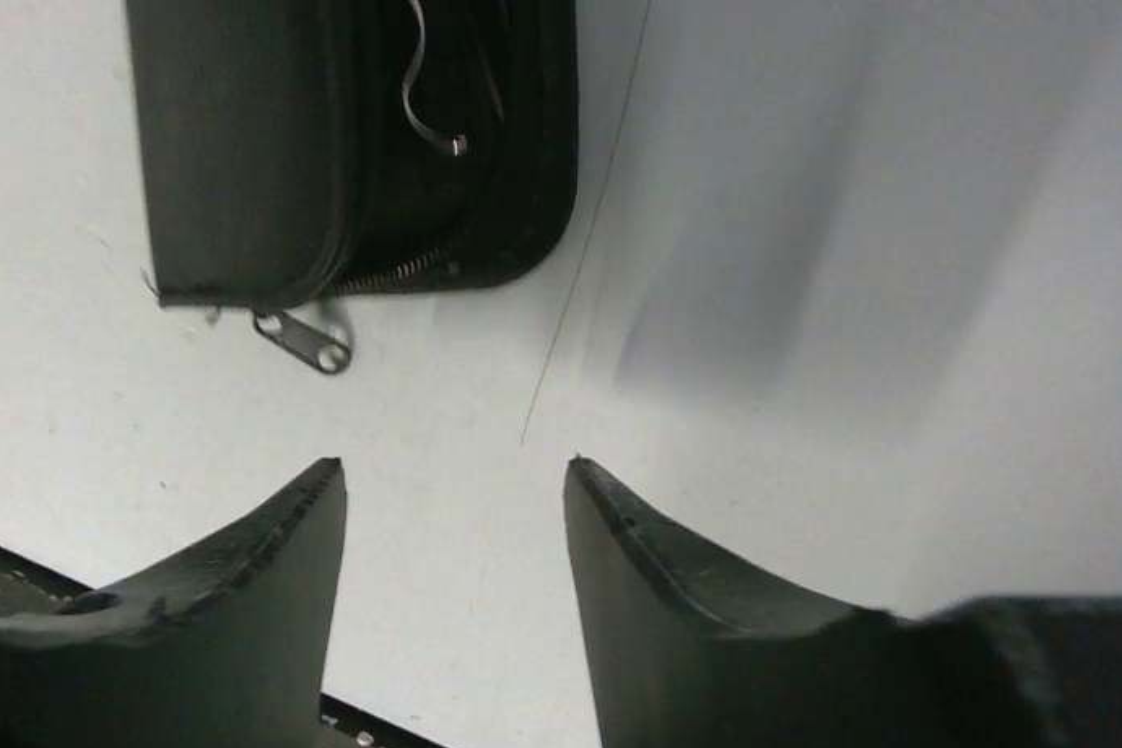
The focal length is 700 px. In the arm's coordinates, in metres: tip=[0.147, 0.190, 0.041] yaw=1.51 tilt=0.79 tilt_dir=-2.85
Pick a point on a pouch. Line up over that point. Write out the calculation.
Pouch: pixel (334, 148)
Spot straight below the gripper: (493, 445)
Offset right in the image ≈ -0.020 m
Offset up in the image ≈ 0.066 m
Image right, in the arm's axes = (cos(yaw), sin(yaw)) = (cos(1.51), sin(1.51)) = (0.061, 0.998)
Image up, in the arm's axes = (-sin(yaw), cos(yaw)) = (-0.998, 0.061)
Move = offset right × image right + offset up × image up = -0.020 × (0.061, 0.998) + 0.066 × (-0.998, 0.061) = (-0.067, -0.016) m
New position = tip + move = (0.147, 0.190) + (-0.067, -0.016) = (0.080, 0.174) m
Length of the move = √((-0.067)² + (-0.016)²) = 0.069 m
Lined up before the move (within 0.02 m)? 0.069 ≥ 0.02, so no
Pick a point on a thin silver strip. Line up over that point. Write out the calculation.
Thin silver strip: pixel (412, 109)
Spot straight below the gripper: (493, 445)
Offset right in the image ≈ -0.017 m
Offset up in the image ≈ 0.080 m
Image right, in the arm's axes = (cos(yaw), sin(yaw)) = (cos(1.51), sin(1.51)) = (0.061, 0.998)
Image up, in the arm's axes = (-sin(yaw), cos(yaw)) = (-0.998, 0.061)
Move = offset right × image right + offset up × image up = -0.017 × (0.061, 0.998) + 0.080 × (-0.998, 0.061) = (-0.081, -0.012) m
New position = tip + move = (0.147, 0.190) + (-0.081, -0.012) = (0.066, 0.178) m
Length of the move = √((-0.081)² + (-0.012)²) = 0.082 m
Lined up before the move (within 0.02 m)? 0.082 ≥ 0.02, so no
